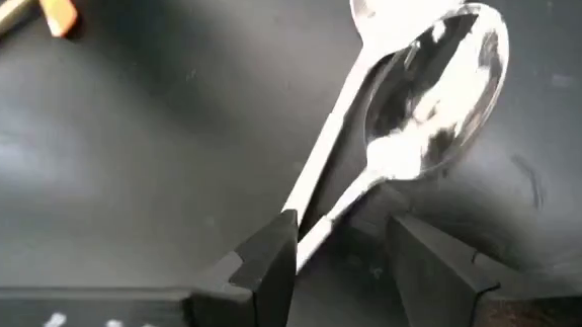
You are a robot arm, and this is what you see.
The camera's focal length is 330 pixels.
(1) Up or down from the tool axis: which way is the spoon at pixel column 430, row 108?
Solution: up
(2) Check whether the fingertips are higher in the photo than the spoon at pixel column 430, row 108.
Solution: no
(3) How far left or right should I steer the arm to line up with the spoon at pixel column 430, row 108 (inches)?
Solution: 1.1 in to the right
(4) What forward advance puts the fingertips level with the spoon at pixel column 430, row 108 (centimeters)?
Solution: 1.2 cm
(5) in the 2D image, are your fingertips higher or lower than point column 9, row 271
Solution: higher
